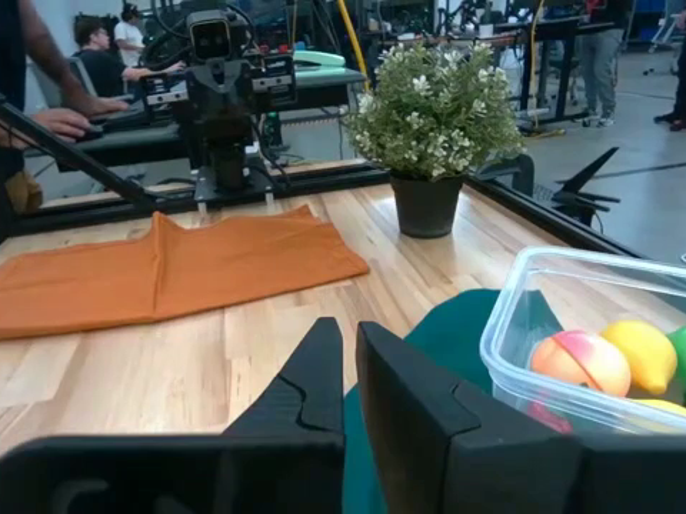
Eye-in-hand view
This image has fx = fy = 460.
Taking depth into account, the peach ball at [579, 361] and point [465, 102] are 0.29 m apart.
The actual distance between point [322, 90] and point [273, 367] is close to 0.80 m.
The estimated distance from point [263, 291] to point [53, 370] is 0.21 m.
